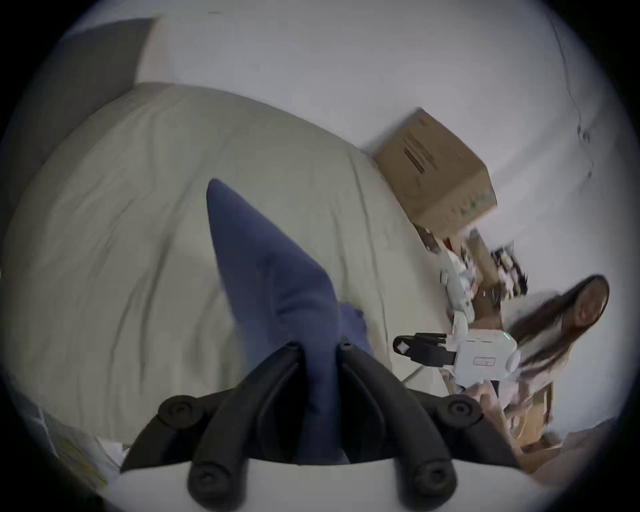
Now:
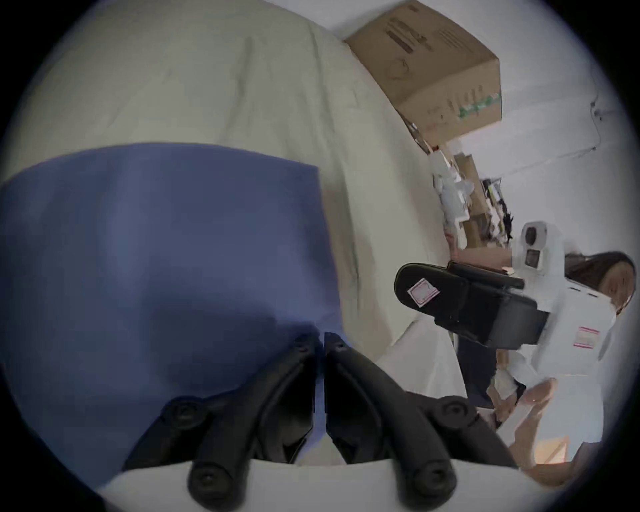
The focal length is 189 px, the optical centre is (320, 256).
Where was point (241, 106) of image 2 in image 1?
[347, 278]
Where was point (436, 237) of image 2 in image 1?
[437, 320]
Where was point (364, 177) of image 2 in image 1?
[391, 300]
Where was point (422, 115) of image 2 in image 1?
[433, 222]
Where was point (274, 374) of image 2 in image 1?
on the gripper
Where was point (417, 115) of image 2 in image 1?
[429, 224]
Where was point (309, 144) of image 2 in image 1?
[370, 291]
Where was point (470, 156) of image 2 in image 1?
[479, 236]
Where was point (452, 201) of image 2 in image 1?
[456, 289]
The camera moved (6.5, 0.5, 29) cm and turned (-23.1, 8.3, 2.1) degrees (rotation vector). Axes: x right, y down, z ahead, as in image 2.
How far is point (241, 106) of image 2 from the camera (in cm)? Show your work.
Match in image 1: (347, 278)
Lens distortion: too large to triangulate
Estimated depth ≈ 11.8 cm
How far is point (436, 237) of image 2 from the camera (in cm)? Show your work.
Match in image 1: (437, 320)
Lens distortion: too large to triangulate
Estimated depth ≈ 39.5 cm
